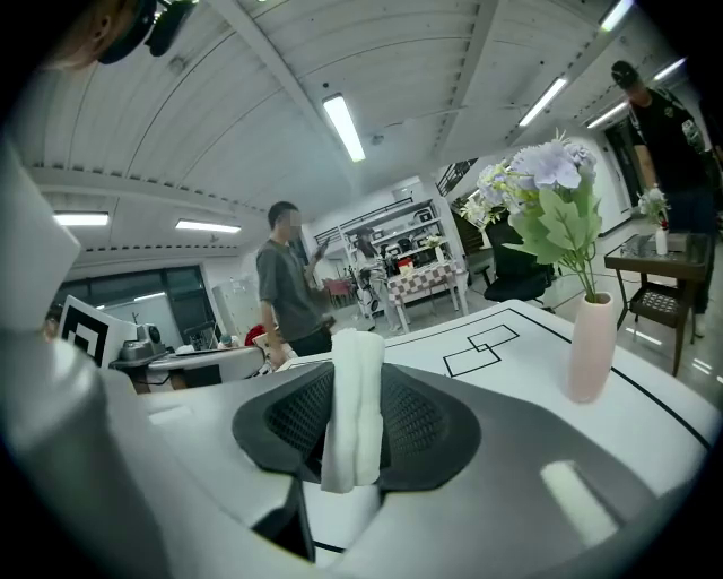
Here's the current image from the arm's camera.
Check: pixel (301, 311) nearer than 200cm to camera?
yep
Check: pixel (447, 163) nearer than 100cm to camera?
nope
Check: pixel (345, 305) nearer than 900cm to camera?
yep
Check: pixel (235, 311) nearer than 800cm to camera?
yep
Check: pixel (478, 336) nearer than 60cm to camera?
yep
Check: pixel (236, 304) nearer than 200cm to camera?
nope
